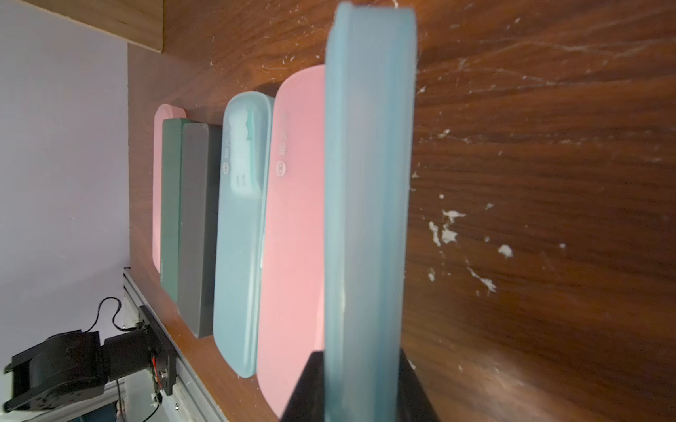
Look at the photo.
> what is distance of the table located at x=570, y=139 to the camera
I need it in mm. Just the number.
92
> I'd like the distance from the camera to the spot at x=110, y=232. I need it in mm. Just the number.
655
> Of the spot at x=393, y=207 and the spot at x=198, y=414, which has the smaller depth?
spot at x=393, y=207
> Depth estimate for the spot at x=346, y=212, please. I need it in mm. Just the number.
60
